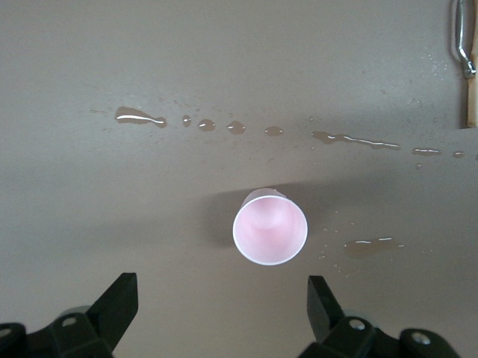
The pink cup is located 228 millimeters from the end effector's fingertips.
